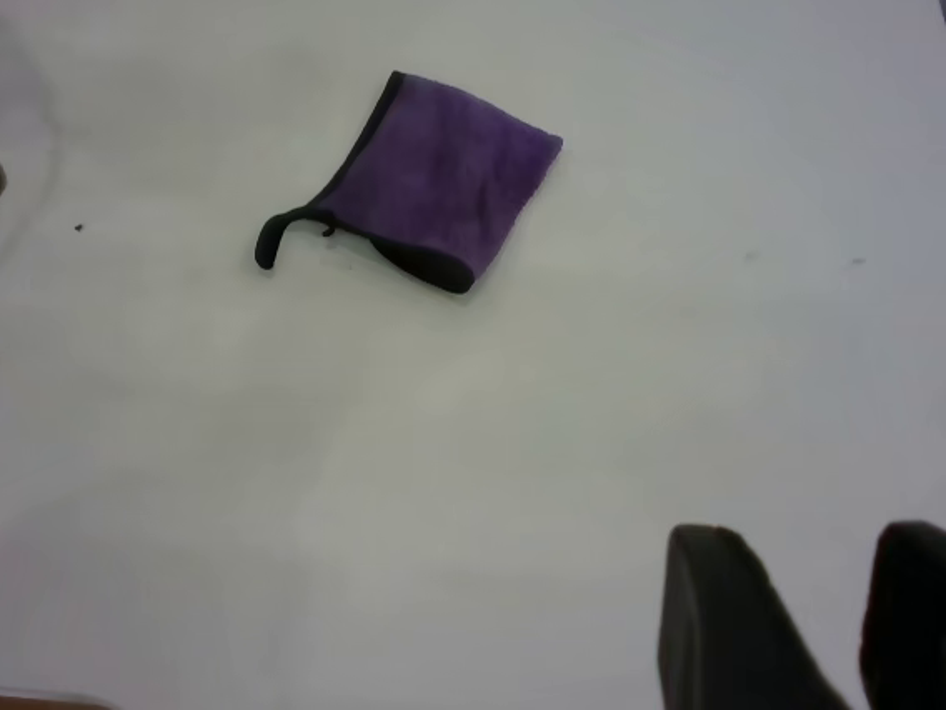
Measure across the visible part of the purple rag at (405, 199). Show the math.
Actual size ≈ 10.6 cm
Edges: (344, 162), (497, 256)
Apparent size = sqrt((497 - 344)^2 + (256 - 162)^2) = 180 px
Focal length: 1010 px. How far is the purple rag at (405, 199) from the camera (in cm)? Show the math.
Depth = focal length * actual size / apparent size = 1010 * 10.6 / 180 = 59.5 cm
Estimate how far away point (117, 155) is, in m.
0.58
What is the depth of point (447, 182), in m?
0.57
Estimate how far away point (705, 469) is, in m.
0.50
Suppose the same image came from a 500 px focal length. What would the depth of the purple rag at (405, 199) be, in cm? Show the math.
Depth = focal length * actual size / apparent size = 500 * 10.6 / 180 = 29.4 cm
